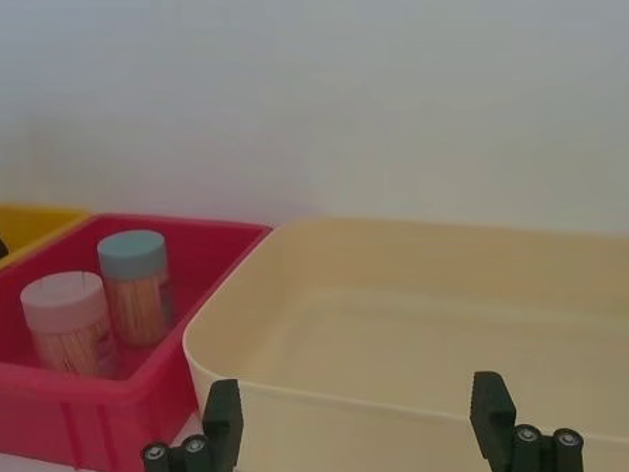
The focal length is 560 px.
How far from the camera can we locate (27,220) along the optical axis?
560mm

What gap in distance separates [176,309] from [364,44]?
27.1 centimetres

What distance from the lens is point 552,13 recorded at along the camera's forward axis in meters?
0.39

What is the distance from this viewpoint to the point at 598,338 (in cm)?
44.4

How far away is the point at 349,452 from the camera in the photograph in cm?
28.7

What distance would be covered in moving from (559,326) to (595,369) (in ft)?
0.18

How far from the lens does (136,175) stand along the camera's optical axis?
558mm

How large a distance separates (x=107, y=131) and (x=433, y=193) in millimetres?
316

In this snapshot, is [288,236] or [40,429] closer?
[40,429]

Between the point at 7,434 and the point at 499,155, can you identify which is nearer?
the point at 7,434

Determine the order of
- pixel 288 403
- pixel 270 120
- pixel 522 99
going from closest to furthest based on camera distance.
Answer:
1. pixel 288 403
2. pixel 522 99
3. pixel 270 120

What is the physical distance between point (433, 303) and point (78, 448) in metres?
0.30

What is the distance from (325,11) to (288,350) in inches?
10.60

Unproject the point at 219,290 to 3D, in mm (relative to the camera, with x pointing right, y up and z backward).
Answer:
(-63, -37, -368)

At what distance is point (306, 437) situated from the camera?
0.951 feet

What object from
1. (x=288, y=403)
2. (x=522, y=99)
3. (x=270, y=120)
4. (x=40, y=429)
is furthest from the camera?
(x=270, y=120)

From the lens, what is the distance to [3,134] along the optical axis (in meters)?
0.58

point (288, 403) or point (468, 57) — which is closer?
point (288, 403)

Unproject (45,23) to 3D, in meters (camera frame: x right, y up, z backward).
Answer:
(-0.243, 0.192, -0.518)

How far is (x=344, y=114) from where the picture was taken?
18.51 inches

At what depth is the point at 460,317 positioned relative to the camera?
47.7 centimetres

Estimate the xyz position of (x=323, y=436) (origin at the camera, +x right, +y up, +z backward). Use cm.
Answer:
(0.5, -10.5, -28.5)

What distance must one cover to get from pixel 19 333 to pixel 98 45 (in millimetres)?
263
